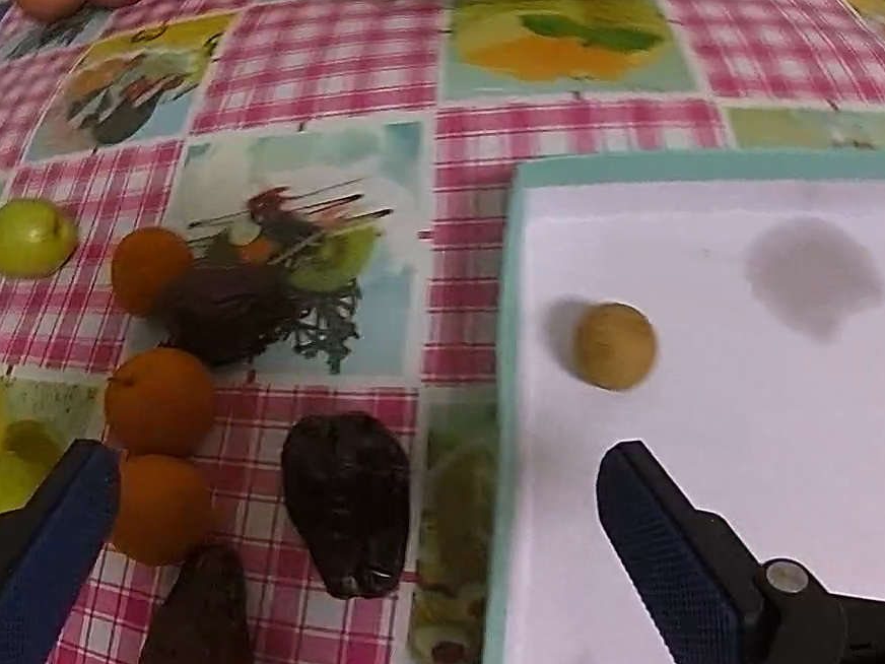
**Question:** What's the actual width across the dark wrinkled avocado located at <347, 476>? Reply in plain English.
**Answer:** Edge to edge, the dark wrinkled avocado located at <347, 476> spans 3.4 centimetres.

